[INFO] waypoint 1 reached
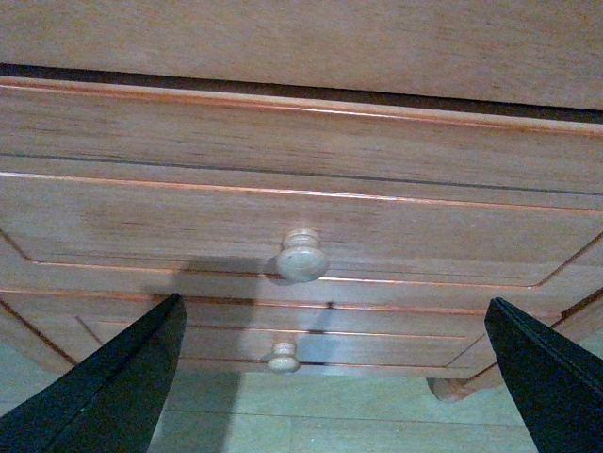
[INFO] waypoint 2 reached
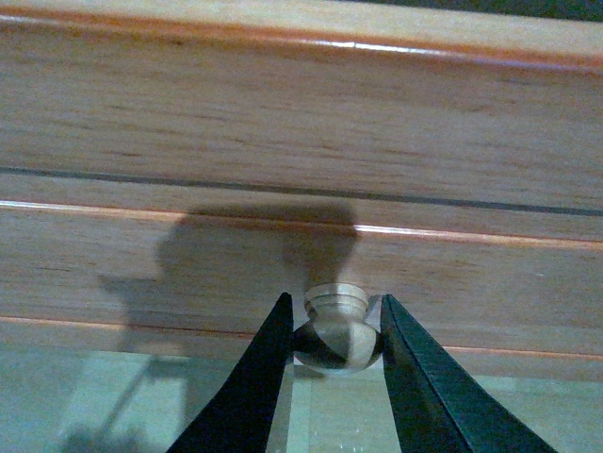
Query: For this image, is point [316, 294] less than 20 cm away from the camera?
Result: Yes.
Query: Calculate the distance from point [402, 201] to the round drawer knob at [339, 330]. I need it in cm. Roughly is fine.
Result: 3
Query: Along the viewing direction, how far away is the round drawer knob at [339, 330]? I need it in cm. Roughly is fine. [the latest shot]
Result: 9
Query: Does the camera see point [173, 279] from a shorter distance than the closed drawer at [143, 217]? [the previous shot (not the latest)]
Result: No.
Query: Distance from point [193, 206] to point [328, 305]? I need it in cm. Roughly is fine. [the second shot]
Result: 4
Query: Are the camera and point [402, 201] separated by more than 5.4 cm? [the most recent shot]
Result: Yes.
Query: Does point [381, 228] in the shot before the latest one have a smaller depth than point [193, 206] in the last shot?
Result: No.
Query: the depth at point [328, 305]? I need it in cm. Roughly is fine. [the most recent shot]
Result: 9
